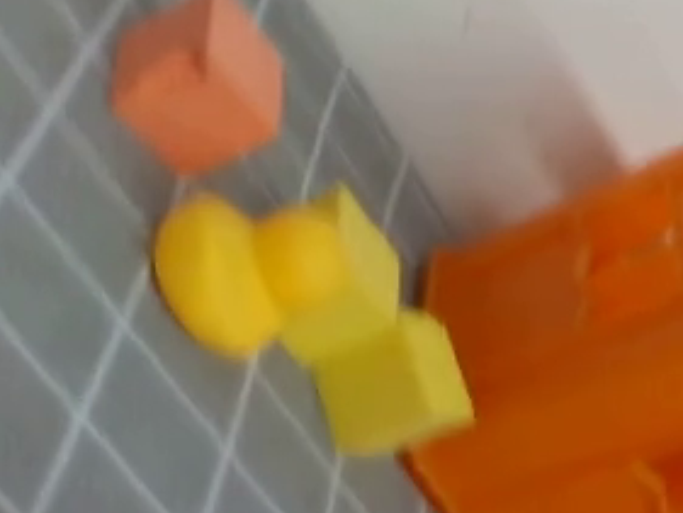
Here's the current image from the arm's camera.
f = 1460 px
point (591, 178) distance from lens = 63.1 centimetres
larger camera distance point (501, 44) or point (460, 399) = Point (501, 44)
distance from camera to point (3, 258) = 35.1 centimetres
